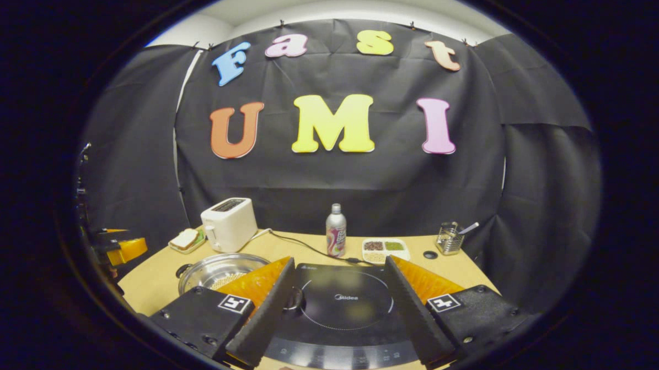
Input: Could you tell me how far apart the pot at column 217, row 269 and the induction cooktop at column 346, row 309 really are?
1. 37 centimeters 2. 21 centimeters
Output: 1.
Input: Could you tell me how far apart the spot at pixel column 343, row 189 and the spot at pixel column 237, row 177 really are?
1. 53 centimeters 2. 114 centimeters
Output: 1.
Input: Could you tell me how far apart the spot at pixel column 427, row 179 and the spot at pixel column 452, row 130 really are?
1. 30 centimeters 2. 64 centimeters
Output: 1.
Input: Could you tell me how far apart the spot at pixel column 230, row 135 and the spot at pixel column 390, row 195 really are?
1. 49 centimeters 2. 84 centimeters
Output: 2.
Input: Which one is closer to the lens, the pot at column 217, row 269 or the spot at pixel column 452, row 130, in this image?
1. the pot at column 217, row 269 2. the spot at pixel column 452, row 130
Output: 1.
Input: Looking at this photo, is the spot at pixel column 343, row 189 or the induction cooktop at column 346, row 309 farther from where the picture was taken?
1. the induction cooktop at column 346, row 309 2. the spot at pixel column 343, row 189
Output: 2.
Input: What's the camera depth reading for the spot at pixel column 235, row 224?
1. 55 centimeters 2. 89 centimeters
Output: 1.
